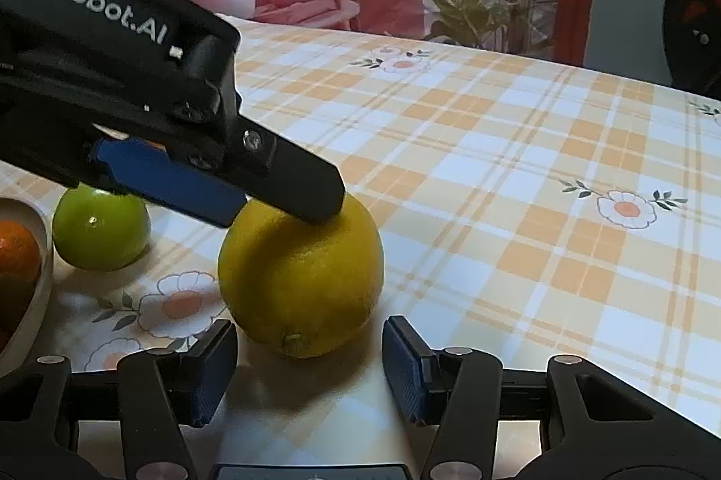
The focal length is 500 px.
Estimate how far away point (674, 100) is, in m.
0.285
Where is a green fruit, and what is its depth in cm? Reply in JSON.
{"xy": [102, 230], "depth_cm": 20.8}
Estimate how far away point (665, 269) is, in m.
0.169
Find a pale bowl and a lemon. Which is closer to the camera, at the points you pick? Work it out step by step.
Pale bowl: pixel (40, 273), depth ≈ 18.8 cm
Lemon: pixel (303, 280), depth ≈ 14.0 cm
Comparison: 14.0 < 18.8
Closer to the camera: lemon
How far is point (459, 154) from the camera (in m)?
0.264
